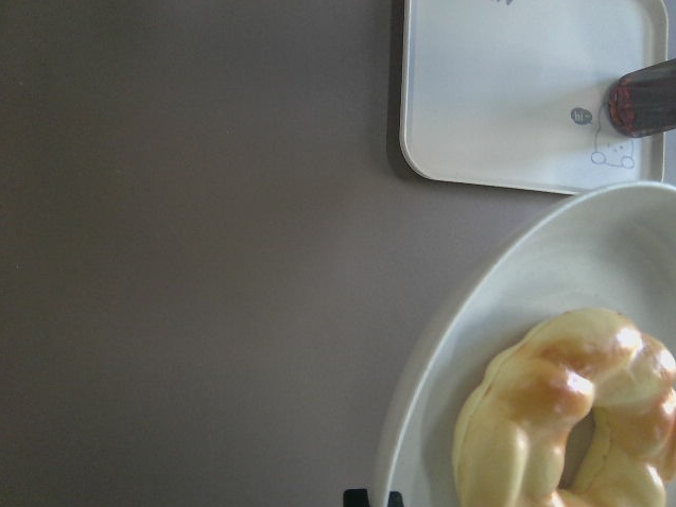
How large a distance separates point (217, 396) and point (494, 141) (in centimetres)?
31.5

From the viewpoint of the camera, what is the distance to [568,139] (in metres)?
0.473

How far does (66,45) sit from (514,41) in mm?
364

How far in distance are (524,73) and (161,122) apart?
0.322 m

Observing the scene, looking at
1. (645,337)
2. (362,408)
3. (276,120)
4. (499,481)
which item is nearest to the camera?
(499,481)

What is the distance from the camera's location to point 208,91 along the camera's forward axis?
35.1cm

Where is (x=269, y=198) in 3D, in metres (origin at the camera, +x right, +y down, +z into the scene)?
(-0.051, -0.041, 0.367)

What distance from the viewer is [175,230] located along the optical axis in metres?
0.343

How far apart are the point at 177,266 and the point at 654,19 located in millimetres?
539

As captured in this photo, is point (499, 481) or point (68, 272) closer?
point (499, 481)

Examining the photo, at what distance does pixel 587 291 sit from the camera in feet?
0.669

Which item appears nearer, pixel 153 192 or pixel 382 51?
pixel 153 192

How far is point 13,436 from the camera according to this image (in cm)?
30.7

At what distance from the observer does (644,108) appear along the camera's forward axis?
460 millimetres

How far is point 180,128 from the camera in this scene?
1.128 ft

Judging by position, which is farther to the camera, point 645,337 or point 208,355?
point 208,355

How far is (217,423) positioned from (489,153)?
318mm

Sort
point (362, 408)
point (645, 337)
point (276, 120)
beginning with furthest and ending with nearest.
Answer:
point (362, 408)
point (276, 120)
point (645, 337)

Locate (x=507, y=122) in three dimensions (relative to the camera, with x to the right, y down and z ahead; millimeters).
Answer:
(153, -118, 446)

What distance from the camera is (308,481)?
37.9 centimetres

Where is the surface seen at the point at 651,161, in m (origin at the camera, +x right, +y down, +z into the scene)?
(0.327, -0.096, 0.515)

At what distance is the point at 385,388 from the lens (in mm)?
405

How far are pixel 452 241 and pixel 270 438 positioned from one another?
22.0 cm
